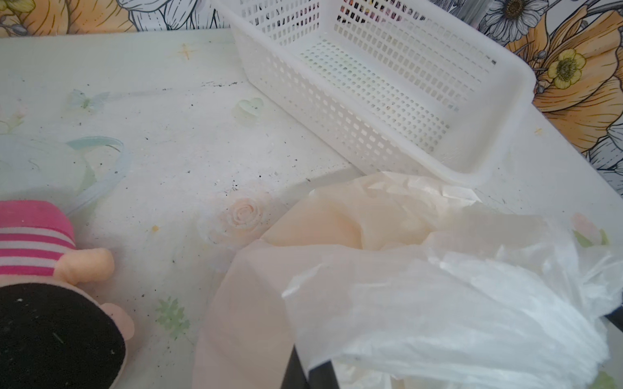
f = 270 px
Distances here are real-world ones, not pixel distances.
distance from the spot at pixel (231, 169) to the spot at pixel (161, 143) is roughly 0.087 m
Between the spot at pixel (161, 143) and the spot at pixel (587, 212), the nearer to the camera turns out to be the spot at pixel (161, 143).
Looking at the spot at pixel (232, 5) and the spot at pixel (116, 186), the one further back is the spot at pixel (232, 5).
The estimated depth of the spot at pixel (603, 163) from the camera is 0.513 m.
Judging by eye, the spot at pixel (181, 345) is 0.228 m from the camera.
